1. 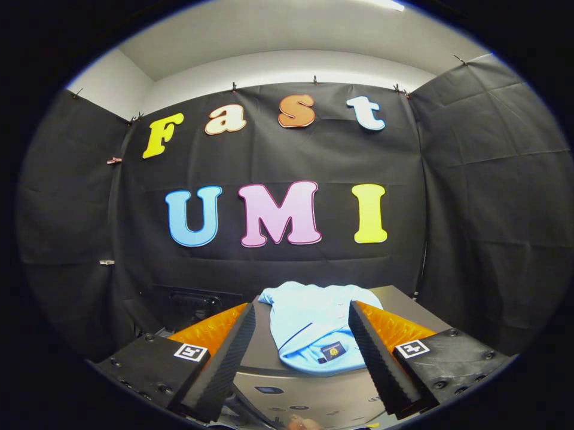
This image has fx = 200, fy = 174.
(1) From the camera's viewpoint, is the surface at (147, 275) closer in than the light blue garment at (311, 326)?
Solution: no
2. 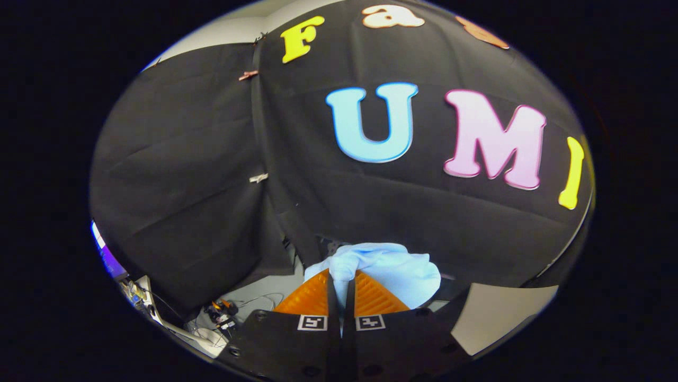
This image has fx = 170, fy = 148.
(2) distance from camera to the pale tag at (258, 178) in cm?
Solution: 93.7 cm
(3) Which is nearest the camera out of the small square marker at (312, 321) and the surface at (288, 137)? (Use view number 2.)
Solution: the small square marker at (312, 321)
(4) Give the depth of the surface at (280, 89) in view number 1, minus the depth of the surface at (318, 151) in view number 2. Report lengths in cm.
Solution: 20.9 cm
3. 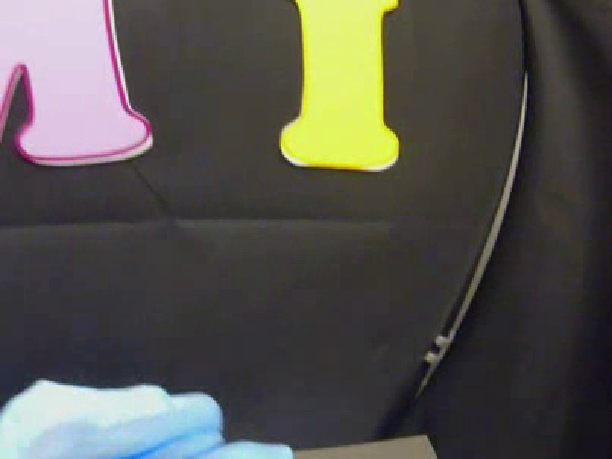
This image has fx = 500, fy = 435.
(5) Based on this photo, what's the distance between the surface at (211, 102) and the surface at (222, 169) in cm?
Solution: 8.6 cm
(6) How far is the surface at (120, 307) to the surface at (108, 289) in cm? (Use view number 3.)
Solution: 3.4 cm
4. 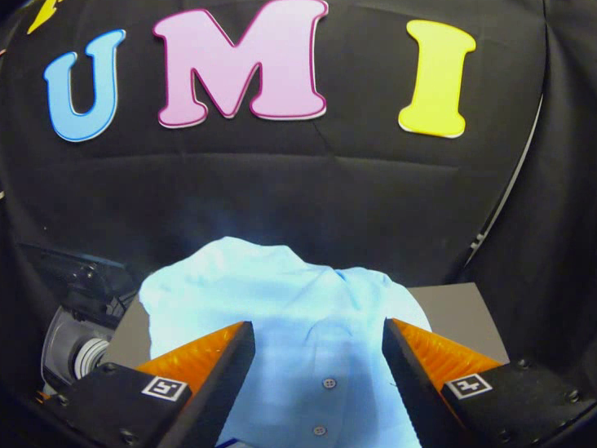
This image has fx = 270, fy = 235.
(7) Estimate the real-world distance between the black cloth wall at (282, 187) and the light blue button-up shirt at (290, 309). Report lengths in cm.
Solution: 39.3 cm
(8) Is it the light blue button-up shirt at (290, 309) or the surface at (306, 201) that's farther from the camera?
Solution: the surface at (306, 201)
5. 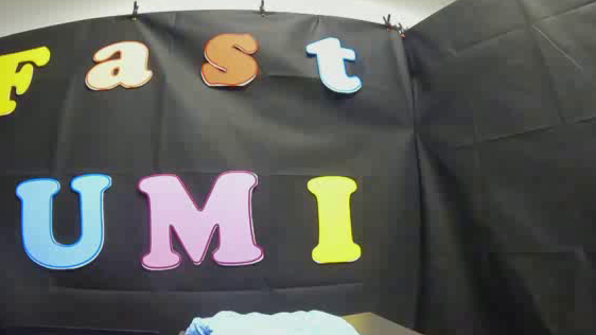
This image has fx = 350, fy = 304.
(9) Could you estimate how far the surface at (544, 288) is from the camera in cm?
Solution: 61.6 cm
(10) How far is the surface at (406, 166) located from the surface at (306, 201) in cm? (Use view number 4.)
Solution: 23.4 cm
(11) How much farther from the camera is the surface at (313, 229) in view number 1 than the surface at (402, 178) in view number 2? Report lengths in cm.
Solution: 23.1 cm
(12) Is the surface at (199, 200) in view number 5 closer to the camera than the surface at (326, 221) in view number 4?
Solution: no
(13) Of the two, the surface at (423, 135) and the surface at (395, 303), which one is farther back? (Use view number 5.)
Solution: the surface at (423, 135)
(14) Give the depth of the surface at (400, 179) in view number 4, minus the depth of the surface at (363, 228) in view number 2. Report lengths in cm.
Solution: -25.3 cm
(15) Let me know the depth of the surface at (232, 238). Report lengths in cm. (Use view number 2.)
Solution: 90.0 cm
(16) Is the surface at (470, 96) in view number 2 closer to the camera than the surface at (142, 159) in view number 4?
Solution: yes
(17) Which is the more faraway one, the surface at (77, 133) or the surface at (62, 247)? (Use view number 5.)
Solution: the surface at (77, 133)
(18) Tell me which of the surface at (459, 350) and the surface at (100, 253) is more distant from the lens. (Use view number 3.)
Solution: the surface at (459, 350)
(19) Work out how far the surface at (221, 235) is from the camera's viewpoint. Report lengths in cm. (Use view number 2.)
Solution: 84.6 cm
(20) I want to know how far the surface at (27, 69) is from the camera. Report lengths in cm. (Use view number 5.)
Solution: 96.1 cm
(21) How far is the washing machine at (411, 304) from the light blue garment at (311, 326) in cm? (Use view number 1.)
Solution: 23.4 cm
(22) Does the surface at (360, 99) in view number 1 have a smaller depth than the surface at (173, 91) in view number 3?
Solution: no
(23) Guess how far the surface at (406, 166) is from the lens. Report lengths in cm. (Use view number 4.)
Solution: 51.3 cm
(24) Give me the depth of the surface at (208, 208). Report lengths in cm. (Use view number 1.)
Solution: 85.8 cm
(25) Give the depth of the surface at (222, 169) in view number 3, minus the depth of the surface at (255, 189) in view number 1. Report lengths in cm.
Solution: -30.2 cm
